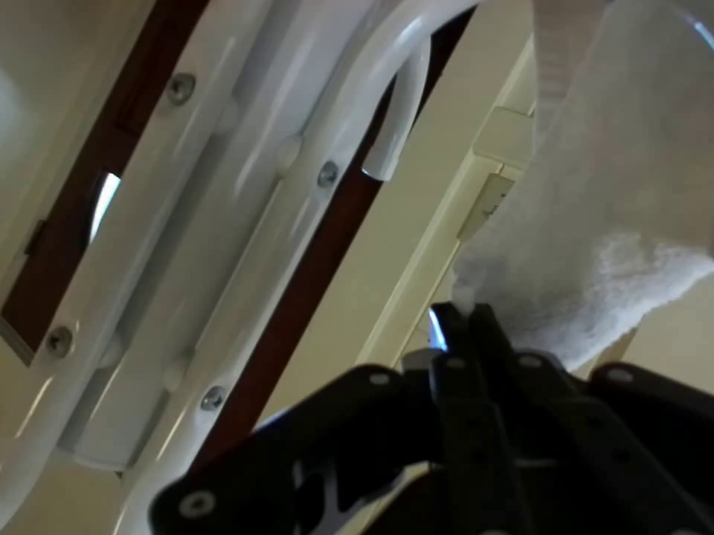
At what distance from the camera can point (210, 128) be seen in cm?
15.5

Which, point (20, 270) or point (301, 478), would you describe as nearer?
point (301, 478)

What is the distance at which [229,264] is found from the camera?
0.556ft

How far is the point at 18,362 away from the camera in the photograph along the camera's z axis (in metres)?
1.304

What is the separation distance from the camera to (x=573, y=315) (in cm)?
15.7

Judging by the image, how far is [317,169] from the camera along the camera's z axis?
165 millimetres

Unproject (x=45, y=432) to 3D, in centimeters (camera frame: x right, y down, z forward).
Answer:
(-8.7, 4.6, 15.5)

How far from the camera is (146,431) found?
169 millimetres

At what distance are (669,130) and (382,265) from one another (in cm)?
76.5

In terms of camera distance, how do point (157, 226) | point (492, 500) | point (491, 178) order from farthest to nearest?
point (491, 178), point (157, 226), point (492, 500)

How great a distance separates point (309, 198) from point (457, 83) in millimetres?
817

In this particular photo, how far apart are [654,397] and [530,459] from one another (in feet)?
0.104

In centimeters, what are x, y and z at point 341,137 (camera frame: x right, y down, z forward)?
(-0.5, -4.0, 16.6)

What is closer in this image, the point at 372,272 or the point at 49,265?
the point at 372,272

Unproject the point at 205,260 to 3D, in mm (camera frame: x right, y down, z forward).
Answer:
(-46, -2, 166)

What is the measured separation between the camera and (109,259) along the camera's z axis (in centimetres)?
15.4

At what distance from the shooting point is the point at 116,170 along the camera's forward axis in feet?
4.221

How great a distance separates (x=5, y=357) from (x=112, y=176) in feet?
1.671

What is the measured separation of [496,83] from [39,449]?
86.2 cm

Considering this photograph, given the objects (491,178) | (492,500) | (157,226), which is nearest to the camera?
(492,500)

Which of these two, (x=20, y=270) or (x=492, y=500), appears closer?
(x=492, y=500)

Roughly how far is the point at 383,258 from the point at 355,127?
744 millimetres

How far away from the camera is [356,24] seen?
16.4 cm
